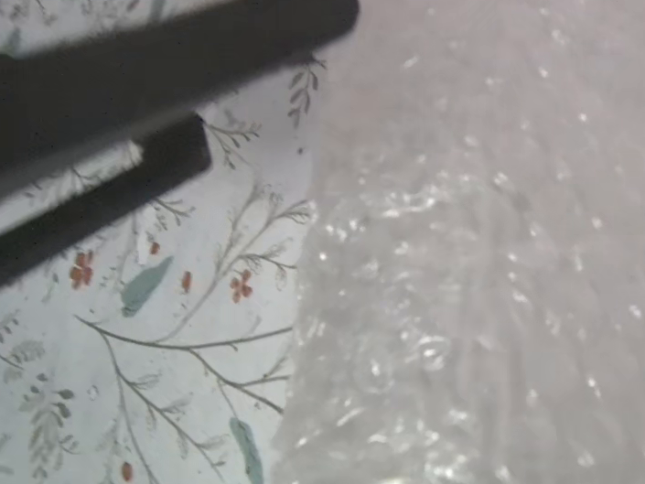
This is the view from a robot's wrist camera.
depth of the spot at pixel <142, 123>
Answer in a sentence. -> It's 8.8 centimeters away.
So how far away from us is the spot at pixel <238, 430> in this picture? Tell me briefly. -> 23.7 centimeters, roughly.
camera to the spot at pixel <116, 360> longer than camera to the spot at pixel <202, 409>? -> Yep.
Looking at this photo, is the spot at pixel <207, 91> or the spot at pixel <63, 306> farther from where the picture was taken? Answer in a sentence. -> I think the spot at pixel <63, 306>.
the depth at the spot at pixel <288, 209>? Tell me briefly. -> Close to 25.8 centimeters.
